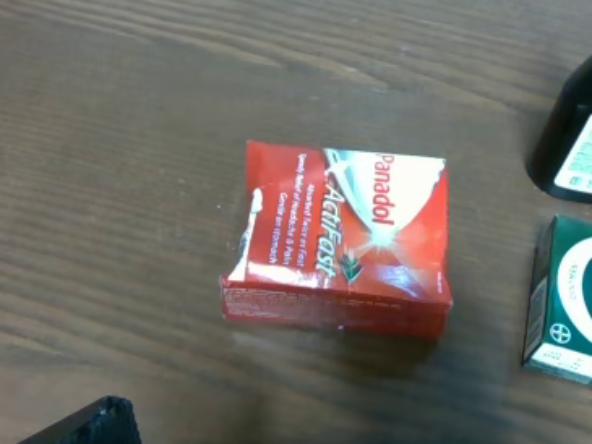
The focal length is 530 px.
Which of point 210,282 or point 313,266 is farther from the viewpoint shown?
point 210,282

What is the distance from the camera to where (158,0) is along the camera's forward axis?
13.37 inches

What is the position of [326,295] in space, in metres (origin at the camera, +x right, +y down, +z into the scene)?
(0.012, 0.027, 0.190)

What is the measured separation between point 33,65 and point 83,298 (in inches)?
5.92

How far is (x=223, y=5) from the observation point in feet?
1.105

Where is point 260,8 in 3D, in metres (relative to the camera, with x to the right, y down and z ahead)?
(-0.021, -0.132, 0.335)

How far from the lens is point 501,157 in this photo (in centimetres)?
26.1

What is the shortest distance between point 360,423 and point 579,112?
155 mm

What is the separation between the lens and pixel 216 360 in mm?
206

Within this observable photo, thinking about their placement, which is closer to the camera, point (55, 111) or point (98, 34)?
point (55, 111)

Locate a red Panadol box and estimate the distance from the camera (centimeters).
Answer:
(341, 239), 19.7 centimeters

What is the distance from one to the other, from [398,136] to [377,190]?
0.072 metres

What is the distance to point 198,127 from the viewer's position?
0.277m

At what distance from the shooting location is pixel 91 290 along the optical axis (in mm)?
225

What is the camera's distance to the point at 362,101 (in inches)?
11.28

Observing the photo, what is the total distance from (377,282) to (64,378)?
0.120m

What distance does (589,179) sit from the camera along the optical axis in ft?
0.753

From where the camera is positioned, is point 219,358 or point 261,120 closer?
point 219,358
